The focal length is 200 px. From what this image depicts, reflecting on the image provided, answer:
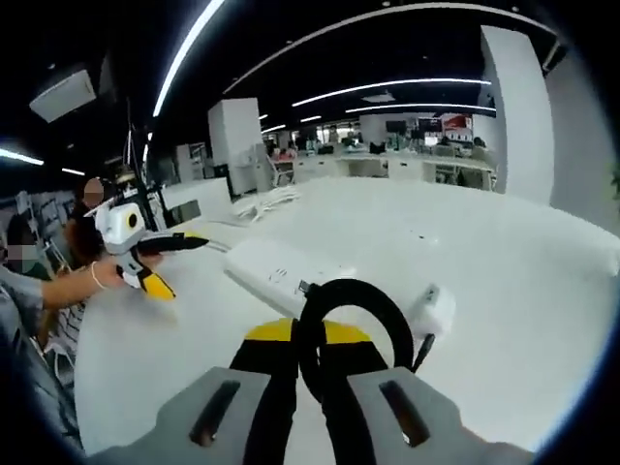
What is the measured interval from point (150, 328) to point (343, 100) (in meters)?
5.511

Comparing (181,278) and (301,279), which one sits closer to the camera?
(301,279)

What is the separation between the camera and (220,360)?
16.4 centimetres

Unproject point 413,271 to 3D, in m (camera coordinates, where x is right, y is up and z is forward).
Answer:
(0.155, -0.059, 0.271)

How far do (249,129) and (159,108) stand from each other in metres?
2.155

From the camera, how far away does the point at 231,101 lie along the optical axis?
365.8 centimetres

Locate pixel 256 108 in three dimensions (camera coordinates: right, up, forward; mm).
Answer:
(-1212, 2872, 4045)

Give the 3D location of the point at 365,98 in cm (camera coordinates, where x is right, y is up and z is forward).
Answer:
(140.5, 327.2, 408.9)

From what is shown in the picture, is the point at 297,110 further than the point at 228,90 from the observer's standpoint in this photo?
Yes

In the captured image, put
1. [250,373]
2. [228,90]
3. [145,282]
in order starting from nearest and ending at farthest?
[250,373] < [145,282] < [228,90]

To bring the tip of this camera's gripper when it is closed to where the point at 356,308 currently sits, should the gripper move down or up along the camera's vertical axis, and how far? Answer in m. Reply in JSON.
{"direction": "down", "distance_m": 0.033}

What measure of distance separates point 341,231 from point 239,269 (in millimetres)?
234

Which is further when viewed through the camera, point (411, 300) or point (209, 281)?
point (209, 281)

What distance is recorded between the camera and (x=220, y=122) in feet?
12.324

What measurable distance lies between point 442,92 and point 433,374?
17.444 ft

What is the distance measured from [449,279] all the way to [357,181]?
2.542ft

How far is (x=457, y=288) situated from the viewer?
218 millimetres

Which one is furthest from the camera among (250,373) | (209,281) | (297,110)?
(297,110)

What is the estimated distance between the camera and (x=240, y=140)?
3986 mm

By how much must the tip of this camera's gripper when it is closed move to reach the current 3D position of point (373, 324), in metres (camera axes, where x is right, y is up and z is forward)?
(0.058, -0.043, 0.067)

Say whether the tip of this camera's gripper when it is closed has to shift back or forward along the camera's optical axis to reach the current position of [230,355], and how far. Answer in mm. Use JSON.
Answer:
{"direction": "forward", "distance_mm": 44}

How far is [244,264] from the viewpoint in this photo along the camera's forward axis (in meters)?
0.300

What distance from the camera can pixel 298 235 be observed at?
0.441 m

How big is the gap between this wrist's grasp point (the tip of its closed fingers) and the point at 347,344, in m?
0.045

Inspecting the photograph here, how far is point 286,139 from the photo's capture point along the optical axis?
188.52 inches

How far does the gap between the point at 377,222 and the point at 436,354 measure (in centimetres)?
34.9

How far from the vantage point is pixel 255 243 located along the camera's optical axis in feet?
1.144
